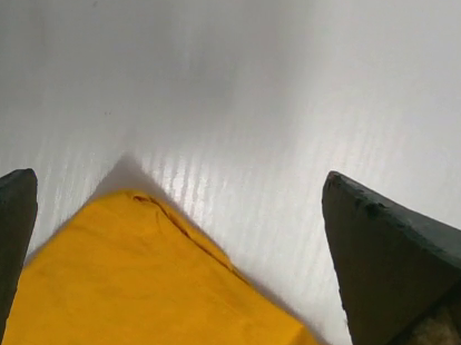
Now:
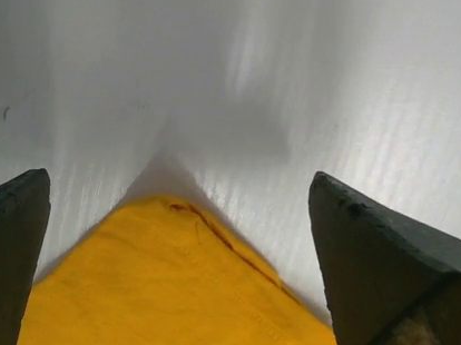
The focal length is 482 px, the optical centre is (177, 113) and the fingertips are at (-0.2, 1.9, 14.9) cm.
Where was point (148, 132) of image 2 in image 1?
[114, 136]
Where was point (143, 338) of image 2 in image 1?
[111, 323]
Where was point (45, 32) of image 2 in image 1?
[25, 51]
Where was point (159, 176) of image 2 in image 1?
[123, 175]
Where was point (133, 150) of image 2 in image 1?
[101, 152]
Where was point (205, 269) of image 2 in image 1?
[165, 256]
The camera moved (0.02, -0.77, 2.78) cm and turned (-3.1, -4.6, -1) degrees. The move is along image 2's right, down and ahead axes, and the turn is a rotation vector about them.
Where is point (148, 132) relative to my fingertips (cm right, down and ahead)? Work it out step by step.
In image 1: (114, 136)
Lens distortion: small
With the camera's turn undone = (114, 136) rotated by (3.1, 4.6, 1) degrees = (153, 109)
Disparity in y = 109 − 132 = -23 px
Pixels from centre = 109 − 113 = -4 px
Depth = (focal length × move down − pixels from centre × move ahead) / disparity = (482 × (-0.77) − (-4) × 2.78) / (-23) = (-371.14 − (-11.12)) / (-23) = -360.02 / (-23) = 15.7 cm
Right of the camera = (x − centre x) × depth / focal length = (148 − 177) × 15.7 / 482 = -0.9 cm
Down from the camera = (y − centre y) × depth / focal length = (132 − 113) × 15.7 / 482 = 0.6 cm
Offset = (right, down, depth) − fingertips = (-0.9, 0.6, 15.7) − (-0.2, 1.9, 14.9) = (-0.7, -1.3, 0.8) cm
Would closing now pinch that exact spot? maybe
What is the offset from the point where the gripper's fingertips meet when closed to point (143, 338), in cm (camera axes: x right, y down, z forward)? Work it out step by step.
In image 1: (111, 323)
Lens distortion: small
With the camera's turn undone = (111, 323) rotated by (3.1, 4.6, 1) degrees = (148, 290)
Disparity in y = 290 − 338 = -48 px
Pixels from centre = 290 − 113 = 177 px
Depth = (focal length × move down − pixels from centre × move ahead) / disparity = (482 × (-0.77) − 177 × 2.78) / (-48) = (-371.14 − 492.06) / (-48) = -863.2 / (-48) = 18.0 cm
Right of the camera ≈ -1.3 cm
Down from the camera ≈ 8.6 cm
Offset = (right, down, depth) − fingertips = (-1.3, 8.6, 18.0) − (-0.2, 1.9, 14.9) = (-1.1, 6.7, 3.1) cm
Would closing now pinch that exact spot? no
